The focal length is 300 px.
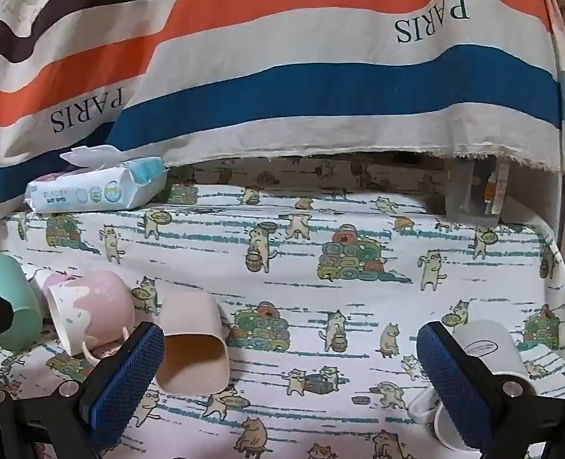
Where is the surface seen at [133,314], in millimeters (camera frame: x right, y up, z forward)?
(-173, -96, 310)

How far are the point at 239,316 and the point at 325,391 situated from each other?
0.464 feet

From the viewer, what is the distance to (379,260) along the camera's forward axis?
1.056ft

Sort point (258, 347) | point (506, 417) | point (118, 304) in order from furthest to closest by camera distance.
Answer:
point (258, 347) > point (118, 304) > point (506, 417)

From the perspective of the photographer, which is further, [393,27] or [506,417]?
[393,27]

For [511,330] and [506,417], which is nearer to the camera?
[506,417]

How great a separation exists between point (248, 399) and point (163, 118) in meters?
0.366

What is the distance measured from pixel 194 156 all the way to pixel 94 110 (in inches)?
7.20

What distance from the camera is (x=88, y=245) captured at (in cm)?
35.4

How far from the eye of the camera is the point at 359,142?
34.3cm

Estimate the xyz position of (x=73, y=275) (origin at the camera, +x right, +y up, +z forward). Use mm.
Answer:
(-312, -66, 370)

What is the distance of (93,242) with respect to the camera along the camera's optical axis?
352 mm

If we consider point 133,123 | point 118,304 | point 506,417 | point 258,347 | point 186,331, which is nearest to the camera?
point 506,417

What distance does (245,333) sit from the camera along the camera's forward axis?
34.8 cm

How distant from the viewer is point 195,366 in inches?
11.09

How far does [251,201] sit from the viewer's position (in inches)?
15.99

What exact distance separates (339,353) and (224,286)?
0.153 metres

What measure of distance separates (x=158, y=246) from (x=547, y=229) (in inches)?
19.83

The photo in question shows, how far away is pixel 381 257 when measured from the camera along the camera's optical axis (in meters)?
0.321

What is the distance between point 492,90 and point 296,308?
1.049 feet

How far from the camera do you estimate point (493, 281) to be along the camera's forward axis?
312 mm

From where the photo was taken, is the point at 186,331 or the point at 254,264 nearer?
the point at 186,331

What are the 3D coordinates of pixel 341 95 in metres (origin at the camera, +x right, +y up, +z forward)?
(0.067, 0.157, 0.325)
